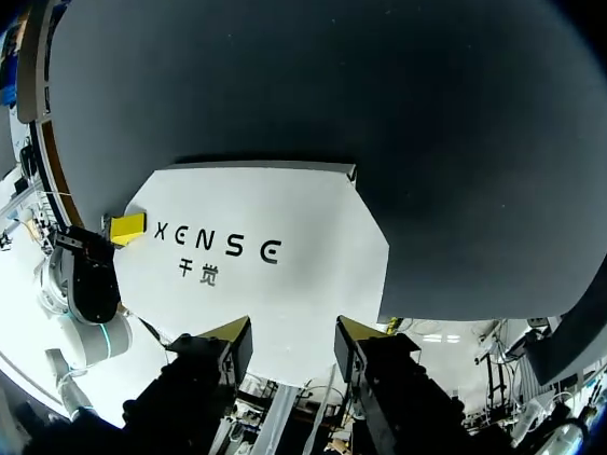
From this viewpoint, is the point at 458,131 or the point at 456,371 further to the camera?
the point at 456,371

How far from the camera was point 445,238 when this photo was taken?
0.619 feet

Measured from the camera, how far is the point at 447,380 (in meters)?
1.659

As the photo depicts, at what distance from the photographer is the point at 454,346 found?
135.0 cm

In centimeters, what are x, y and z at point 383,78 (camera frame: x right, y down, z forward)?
(6.1, -11.4, 13.7)

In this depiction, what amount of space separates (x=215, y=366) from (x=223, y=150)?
19.7 cm

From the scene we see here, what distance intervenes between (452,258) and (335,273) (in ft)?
0.469

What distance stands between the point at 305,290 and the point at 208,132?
0.177 m

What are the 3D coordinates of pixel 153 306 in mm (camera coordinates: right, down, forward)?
(-135, 70, 163)

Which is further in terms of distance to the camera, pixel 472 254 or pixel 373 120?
pixel 472 254

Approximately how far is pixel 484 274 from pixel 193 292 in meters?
0.291

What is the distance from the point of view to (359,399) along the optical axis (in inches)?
2.49

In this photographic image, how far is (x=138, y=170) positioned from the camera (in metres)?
0.253

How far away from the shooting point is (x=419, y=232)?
0.195 m

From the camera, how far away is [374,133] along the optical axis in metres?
0.163

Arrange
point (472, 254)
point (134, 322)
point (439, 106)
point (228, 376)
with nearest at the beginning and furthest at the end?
point (228, 376), point (439, 106), point (472, 254), point (134, 322)

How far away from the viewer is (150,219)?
0.595 feet

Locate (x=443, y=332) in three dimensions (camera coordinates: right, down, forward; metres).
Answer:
(1.034, 0.746, 1.296)

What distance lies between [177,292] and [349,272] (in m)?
0.135

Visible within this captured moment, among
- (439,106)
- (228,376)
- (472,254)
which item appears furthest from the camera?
(472,254)

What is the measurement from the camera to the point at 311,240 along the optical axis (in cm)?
14.6

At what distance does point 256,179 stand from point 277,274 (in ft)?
0.236

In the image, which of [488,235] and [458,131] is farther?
[488,235]
